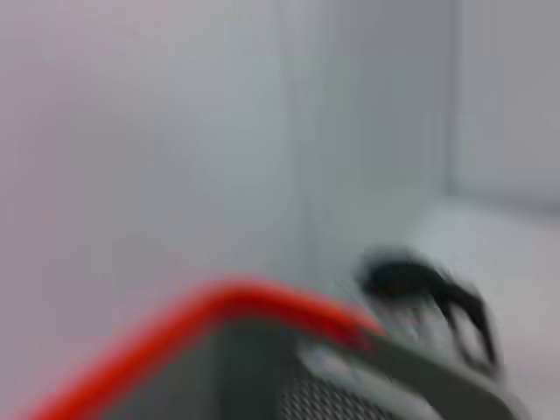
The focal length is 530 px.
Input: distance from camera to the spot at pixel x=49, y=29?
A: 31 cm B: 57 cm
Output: A
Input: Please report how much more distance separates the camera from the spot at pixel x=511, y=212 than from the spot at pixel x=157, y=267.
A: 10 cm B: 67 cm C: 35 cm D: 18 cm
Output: C
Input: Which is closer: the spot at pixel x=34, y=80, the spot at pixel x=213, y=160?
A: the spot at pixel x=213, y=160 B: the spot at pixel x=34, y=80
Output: B
